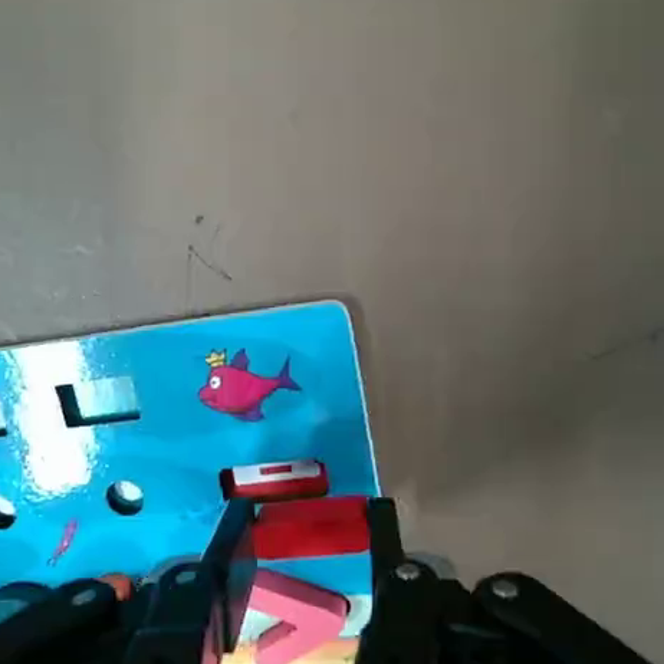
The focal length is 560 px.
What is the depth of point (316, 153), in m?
0.15
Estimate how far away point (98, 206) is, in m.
0.16
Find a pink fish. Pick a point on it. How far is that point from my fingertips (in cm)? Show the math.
Where the fingertips would meet: at (314, 522), depth ≈ 15.6 cm
Pink fish: at (246, 384), depth ≈ 16.3 cm
Forward = object depth − fingertip depth = 16.3 − 15.6 = 0.7 cm
Right of the fingertips ≈ -2.0 cm
Down from the fingertips ≈ -3.8 cm
Total distance = √(forward² + right² + down²) = √(0.7² + (-2.0)² + (-3.8)²) = 4.4 cm
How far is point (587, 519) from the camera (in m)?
0.17
